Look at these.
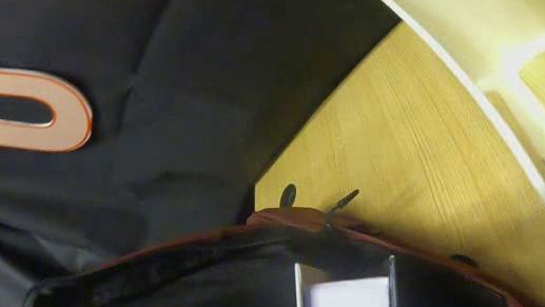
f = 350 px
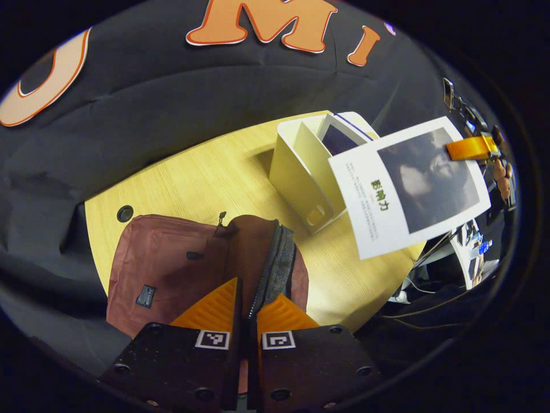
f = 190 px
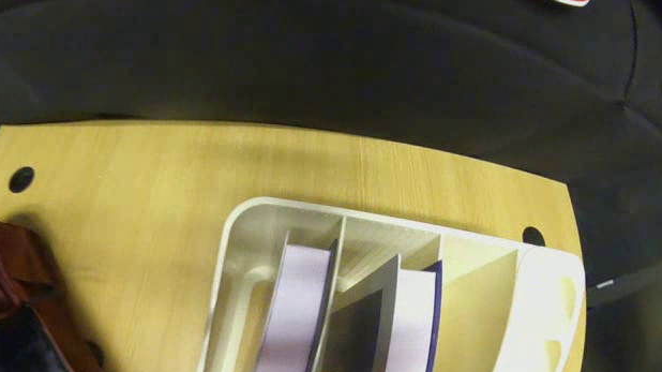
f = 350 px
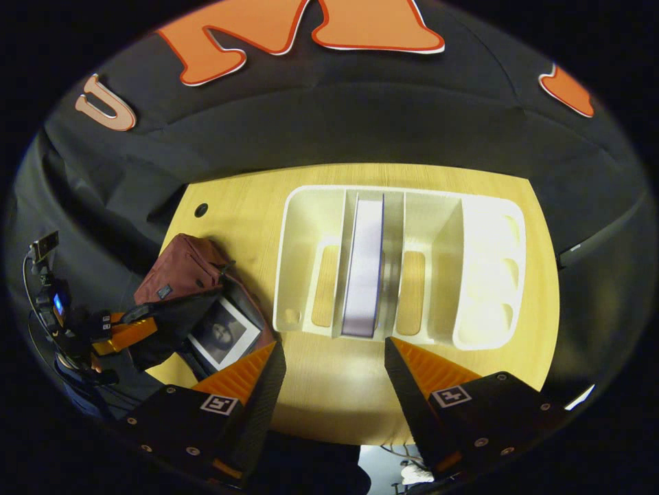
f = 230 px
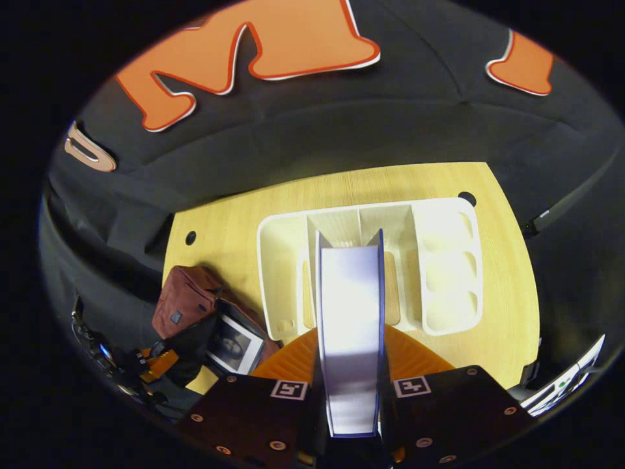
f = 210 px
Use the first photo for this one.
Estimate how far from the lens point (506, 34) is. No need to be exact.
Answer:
0.24 m.
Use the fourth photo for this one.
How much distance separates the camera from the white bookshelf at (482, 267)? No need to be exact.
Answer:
0.24 m from the camera.
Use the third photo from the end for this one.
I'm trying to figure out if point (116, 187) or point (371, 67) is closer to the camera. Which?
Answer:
Looks like point (371, 67).
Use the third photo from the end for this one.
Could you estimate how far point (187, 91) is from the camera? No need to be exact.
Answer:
Maybe 0.37 m.
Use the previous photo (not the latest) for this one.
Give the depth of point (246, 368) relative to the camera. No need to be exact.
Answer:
It's 0.10 m away.
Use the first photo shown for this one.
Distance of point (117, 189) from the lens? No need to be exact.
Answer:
Its depth is about 0.68 m.
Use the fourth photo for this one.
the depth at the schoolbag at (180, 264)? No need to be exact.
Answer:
Around 0.42 m.
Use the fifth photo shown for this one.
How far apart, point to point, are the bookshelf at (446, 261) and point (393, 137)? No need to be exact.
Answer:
Close to 0.28 m.
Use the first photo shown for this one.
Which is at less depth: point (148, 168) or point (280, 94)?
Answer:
Should be point (280, 94).
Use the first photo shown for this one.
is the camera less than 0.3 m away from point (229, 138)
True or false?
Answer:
False.
